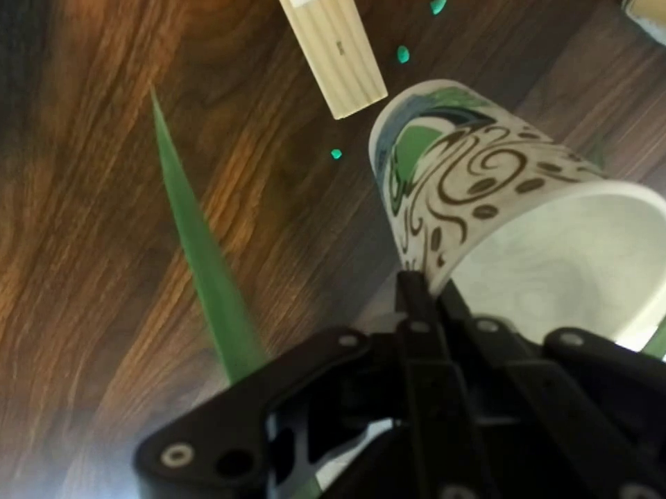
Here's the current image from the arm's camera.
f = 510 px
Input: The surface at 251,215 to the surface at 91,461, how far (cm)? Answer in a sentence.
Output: As the crow flies, the surface at 251,215 to the surface at 91,461 is 26.9 cm.
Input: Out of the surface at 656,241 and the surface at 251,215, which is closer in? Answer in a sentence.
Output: Comparing the surface at 656,241 and the surface at 251,215, the smaller distance from the camera belongs to the surface at 656,241.
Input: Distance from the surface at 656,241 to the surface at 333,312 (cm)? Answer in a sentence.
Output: Going straight from the surface at 333,312 to the surface at 656,241 covers 24.0 cm.
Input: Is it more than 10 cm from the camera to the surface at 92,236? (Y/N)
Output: Y
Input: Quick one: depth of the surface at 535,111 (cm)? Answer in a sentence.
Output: Judging by eye, the surface at 535,111 is 30.1 cm from the camera.
